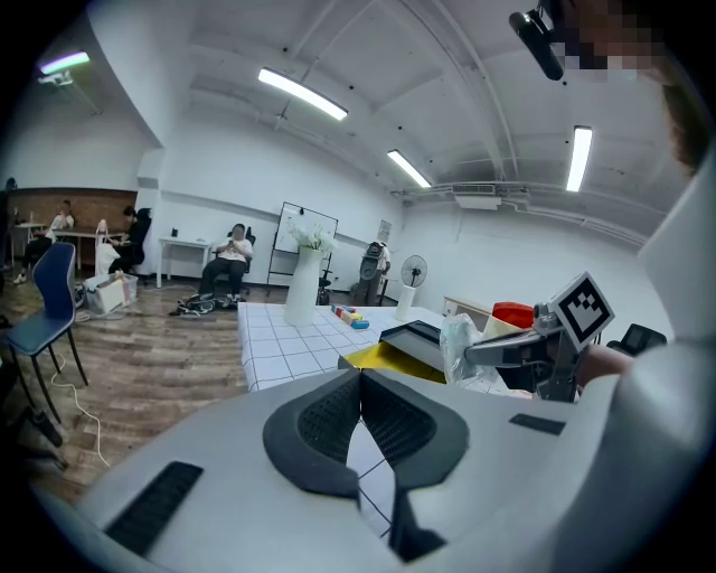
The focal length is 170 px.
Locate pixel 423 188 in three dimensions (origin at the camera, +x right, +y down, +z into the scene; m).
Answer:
(1.594, -2.409, 3.705)

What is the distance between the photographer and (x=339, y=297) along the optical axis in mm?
4030

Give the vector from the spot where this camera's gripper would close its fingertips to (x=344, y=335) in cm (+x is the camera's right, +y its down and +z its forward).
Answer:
(-5.6, 10.4, 41.0)

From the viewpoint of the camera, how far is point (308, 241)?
1.410 ft

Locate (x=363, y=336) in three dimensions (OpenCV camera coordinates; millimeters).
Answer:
(13, 169, 548)

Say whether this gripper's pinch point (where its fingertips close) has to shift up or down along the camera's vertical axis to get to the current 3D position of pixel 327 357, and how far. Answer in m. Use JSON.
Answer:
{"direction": "down", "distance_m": 0.119}

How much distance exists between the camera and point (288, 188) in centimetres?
289.4

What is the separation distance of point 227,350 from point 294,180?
3162 mm

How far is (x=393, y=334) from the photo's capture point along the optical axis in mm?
471

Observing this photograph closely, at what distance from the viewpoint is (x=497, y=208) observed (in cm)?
281.1

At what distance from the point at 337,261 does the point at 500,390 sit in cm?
393.4

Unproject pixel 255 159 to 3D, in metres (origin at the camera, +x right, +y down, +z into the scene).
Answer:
(-1.883, -2.301, 2.366)

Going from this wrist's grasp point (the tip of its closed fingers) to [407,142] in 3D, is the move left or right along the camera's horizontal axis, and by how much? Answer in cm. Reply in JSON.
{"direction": "right", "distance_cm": 91.8}

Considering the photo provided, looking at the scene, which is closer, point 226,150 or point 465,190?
point 226,150

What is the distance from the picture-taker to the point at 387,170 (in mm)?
3621

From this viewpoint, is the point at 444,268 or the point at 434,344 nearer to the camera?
the point at 434,344

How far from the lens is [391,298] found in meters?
4.855

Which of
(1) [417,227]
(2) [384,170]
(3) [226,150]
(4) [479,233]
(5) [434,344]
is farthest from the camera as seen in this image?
(1) [417,227]

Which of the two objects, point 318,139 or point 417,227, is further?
point 417,227

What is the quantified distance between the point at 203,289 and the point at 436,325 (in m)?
2.823

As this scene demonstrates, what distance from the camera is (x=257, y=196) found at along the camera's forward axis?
262.0cm

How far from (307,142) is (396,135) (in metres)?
1.802

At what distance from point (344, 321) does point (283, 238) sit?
9.556 ft

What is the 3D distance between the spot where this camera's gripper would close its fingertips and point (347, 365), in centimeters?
21.2

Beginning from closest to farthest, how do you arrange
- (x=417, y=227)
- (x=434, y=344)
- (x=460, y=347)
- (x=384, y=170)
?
(x=460, y=347) → (x=434, y=344) → (x=384, y=170) → (x=417, y=227)

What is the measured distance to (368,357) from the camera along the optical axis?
400 mm

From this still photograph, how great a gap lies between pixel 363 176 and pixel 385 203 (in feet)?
3.260
